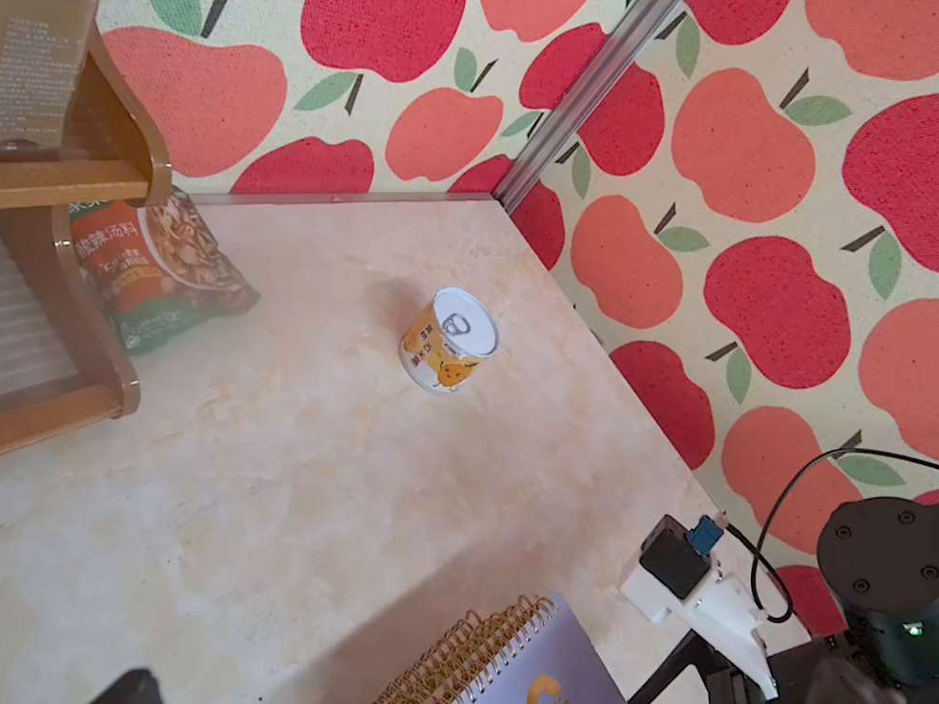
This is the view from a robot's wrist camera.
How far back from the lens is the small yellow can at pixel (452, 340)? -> 56 centimeters
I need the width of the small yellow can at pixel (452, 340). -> 9 centimeters
